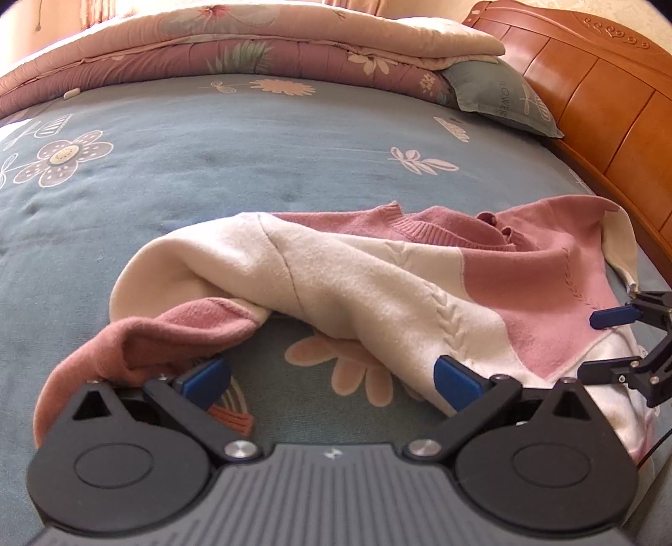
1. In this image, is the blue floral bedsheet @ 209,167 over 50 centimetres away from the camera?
no
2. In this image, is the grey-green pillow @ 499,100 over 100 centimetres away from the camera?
no
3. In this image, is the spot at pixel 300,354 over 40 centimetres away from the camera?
no
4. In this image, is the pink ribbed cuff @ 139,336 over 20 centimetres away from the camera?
no
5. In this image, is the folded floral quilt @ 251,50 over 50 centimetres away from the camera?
yes
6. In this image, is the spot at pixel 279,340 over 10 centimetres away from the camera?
yes
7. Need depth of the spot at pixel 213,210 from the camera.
27.0 centimetres
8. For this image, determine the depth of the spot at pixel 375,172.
38.3 centimetres
